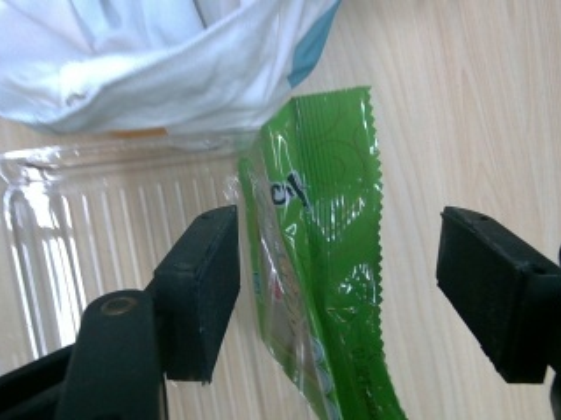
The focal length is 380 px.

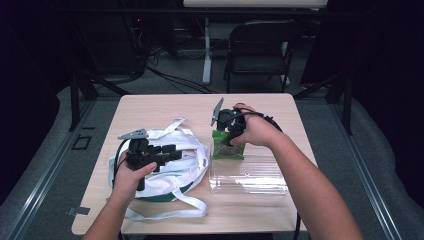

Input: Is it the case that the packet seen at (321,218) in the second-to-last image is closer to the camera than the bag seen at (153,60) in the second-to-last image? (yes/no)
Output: yes
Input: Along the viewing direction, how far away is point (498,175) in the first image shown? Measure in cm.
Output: Depth: 28.6 centimeters.
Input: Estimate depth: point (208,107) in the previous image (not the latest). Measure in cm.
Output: About 16.2 centimeters from the camera.
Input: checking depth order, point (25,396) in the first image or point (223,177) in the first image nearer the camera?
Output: The closer one is point (25,396) in the first image.
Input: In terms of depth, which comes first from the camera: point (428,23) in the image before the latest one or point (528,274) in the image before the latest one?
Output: That's point (528,274) in the image before the latest one.
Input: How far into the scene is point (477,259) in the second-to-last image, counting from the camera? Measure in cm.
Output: Depth: 8.1 centimeters.
